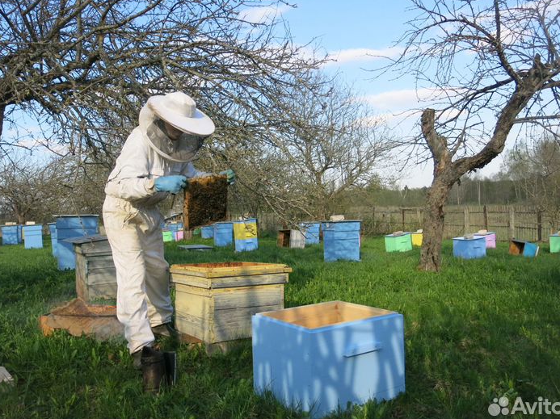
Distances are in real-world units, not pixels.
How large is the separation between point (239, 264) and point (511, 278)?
14.0 feet

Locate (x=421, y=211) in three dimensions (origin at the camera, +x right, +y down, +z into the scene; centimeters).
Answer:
(594, 7, 2079)

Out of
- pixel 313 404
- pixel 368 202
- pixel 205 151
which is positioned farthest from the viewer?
pixel 368 202

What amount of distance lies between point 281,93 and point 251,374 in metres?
2.64

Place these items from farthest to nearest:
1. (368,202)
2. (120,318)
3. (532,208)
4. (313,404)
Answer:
(368,202) > (532,208) > (120,318) > (313,404)

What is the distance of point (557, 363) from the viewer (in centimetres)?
318

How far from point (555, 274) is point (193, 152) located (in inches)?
218

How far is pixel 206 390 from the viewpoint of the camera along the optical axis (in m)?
2.87

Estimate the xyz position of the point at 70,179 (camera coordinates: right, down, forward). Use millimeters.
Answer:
(-1716, -245, 4076)

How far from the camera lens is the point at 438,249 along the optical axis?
773cm

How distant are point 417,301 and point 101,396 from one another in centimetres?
337

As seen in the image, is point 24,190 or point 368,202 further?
point 368,202

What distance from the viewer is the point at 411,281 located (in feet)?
21.5

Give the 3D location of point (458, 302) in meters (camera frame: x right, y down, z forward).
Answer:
(1.80, 0.94, 4.98)

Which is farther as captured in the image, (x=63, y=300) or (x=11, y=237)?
(x=11, y=237)

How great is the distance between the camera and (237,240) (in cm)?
1373

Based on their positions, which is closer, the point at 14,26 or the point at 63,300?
the point at 14,26

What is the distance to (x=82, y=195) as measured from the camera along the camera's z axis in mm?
4209

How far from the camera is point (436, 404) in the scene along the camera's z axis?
106 inches

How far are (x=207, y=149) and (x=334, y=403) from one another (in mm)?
2679

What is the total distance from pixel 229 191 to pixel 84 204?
56.7 inches

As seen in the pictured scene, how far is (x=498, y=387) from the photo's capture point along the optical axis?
2857mm

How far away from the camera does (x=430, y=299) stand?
5.23 m
